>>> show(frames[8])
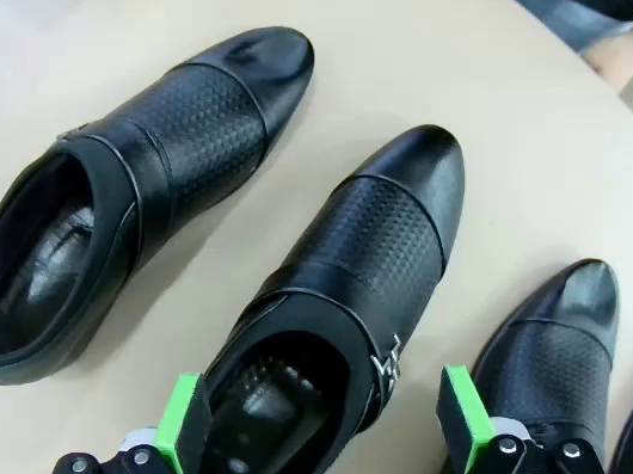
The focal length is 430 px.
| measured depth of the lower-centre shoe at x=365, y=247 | 0.21 metres |
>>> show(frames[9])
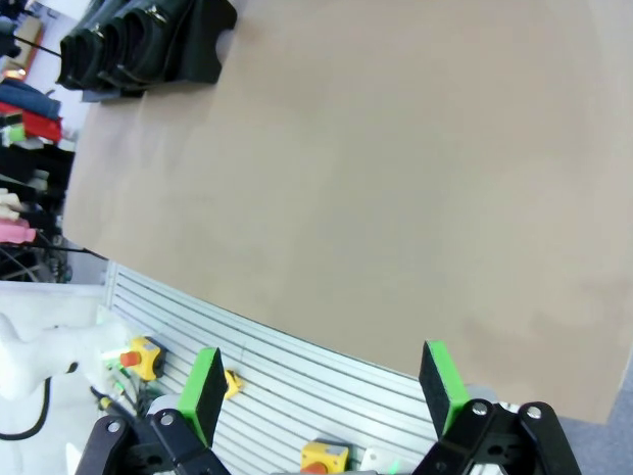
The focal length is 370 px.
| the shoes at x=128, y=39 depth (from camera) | 0.53 metres |
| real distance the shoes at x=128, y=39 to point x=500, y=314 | 0.71 metres |
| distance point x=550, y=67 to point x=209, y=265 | 0.57 metres |
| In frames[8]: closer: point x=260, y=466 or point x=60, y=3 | Point x=260, y=466 |
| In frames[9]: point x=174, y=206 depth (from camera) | 0.63 metres |
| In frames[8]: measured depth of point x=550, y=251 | 0.29 metres |
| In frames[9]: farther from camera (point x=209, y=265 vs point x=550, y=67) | Point x=209, y=265 |
